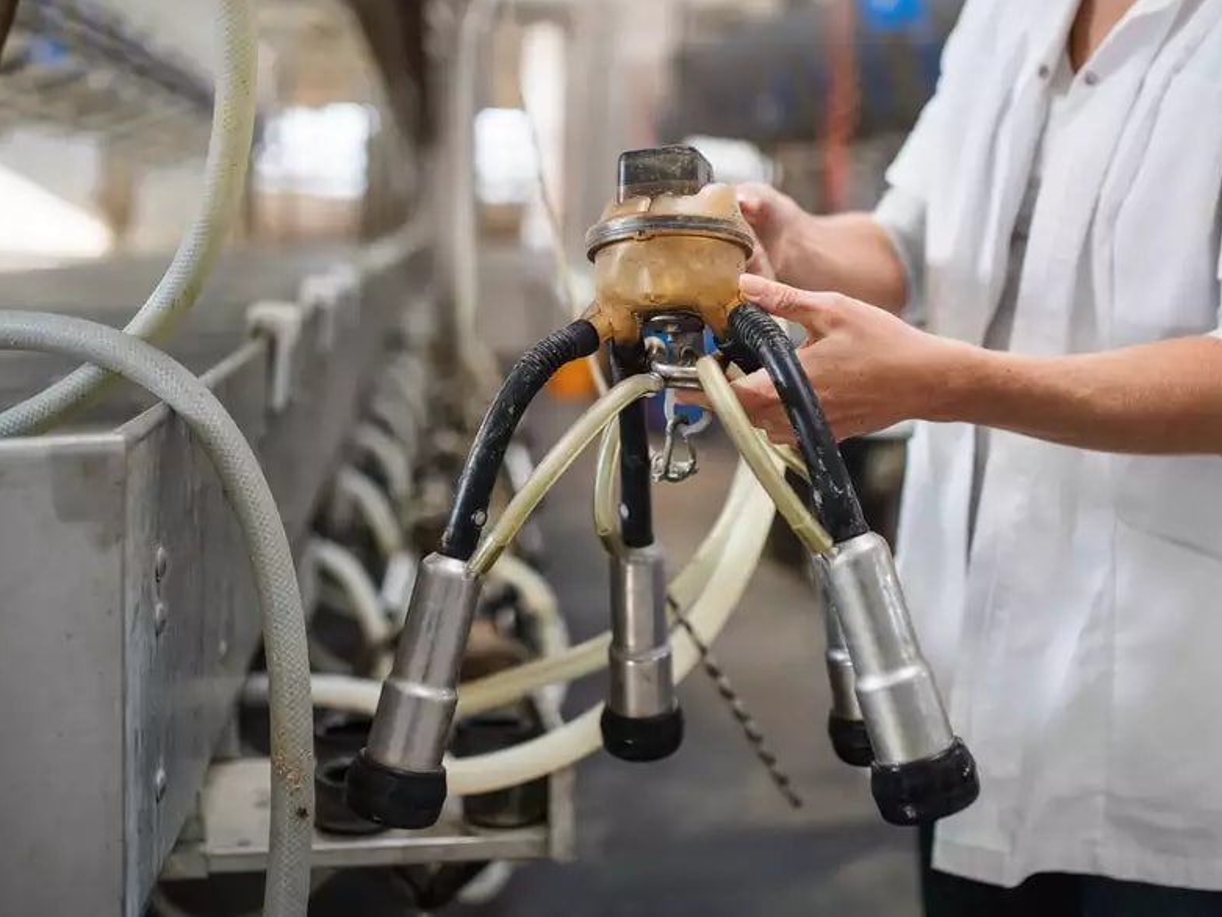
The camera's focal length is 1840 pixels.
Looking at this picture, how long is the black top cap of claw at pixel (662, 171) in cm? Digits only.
5.3

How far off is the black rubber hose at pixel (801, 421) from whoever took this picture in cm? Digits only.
93.9

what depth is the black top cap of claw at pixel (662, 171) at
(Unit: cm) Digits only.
104.7

